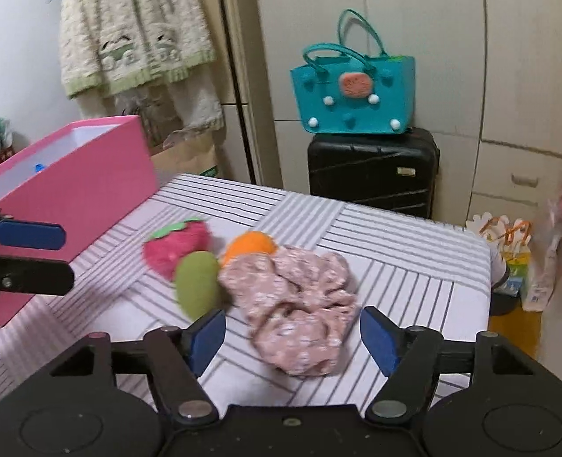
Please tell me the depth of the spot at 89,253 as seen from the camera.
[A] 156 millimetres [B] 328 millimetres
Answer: B
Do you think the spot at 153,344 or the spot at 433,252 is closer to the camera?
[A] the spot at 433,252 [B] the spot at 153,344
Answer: B
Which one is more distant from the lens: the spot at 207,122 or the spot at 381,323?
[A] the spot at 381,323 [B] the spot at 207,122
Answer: B
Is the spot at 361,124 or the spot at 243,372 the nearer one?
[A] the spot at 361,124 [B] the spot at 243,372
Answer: B
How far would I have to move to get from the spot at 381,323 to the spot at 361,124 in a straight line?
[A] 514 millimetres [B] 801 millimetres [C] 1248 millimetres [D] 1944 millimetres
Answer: B
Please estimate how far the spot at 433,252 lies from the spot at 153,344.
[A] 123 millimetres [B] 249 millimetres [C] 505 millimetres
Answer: B
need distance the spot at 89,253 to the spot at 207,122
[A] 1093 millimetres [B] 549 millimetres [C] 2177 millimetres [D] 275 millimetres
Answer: A
